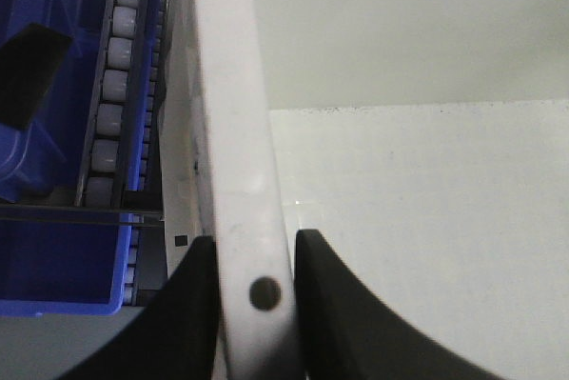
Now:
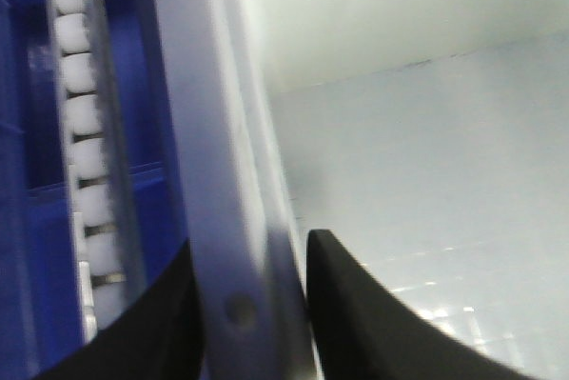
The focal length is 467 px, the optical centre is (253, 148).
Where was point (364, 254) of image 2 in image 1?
[321, 120]
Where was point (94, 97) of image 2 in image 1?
out of view
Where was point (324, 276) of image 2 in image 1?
on the gripper
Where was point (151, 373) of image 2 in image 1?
on the gripper
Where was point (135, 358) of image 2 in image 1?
on the gripper
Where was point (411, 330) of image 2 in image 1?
on the gripper
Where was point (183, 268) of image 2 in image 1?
on the gripper
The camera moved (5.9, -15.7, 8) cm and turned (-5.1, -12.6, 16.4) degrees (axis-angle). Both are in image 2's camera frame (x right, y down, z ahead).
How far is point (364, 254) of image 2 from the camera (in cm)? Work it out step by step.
Match in image 1: (321, 120)
Lens distortion: small
With the camera's turn undone = (321, 120) rotated by (5.1, 12.6, -16.4) degrees = (413, 41)
Disparity in y = 41 - 254 = -213 px
Pixels from centre = 41 - 148 = -107 px
Depth = (focal length * move down - pixels from centre * move ahead) / disparity = (467 * (-15.7) - (-107) * 8) / (-213) = (-7331.9 - (-856)) / (-213) = -6475.9 / (-213) = 30.4 cm
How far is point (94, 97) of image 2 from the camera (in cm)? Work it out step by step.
Match in image 1: out of view, so can't triangulate
Depth ~ 36.4 cm
